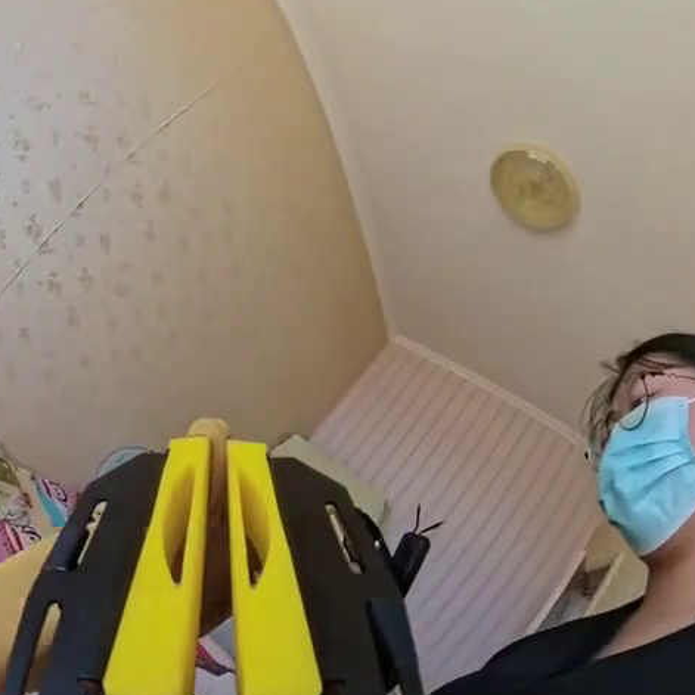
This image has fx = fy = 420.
(1) Need depth of the point at (295, 619) from the camera. Use cm.
Solution: 6 centimetres.
(2) Is the gap between the camera and the point at (446, 285) smaller than 500 centimetres? Write 1 for yes and 0 for no.
Solution: 1
(3) need distance the point at (446, 285) to the point at (12, 151)
Use cm.
Solution: 227 centimetres.
